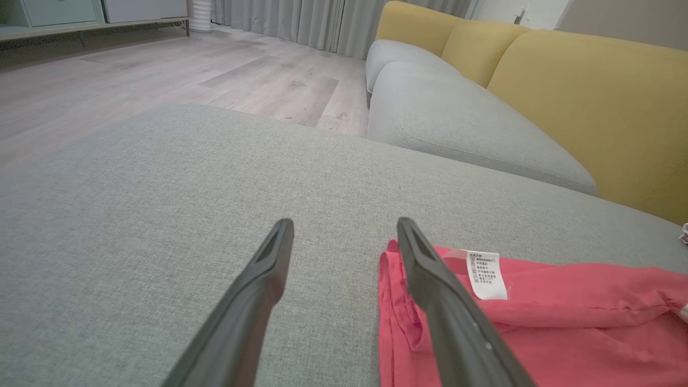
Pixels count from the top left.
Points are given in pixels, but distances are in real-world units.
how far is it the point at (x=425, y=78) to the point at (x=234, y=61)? Estimated: 170.0 cm.
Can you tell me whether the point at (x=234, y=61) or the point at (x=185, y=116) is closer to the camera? The point at (x=185, y=116) is closer to the camera.
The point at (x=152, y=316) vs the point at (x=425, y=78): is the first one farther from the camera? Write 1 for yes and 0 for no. 0
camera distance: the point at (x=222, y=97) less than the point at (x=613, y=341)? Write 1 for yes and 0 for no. 0
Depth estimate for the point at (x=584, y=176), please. It's roughly 63.3 cm from the lens.
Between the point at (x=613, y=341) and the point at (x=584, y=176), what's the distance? Roughly 63.6 cm in a straight line.
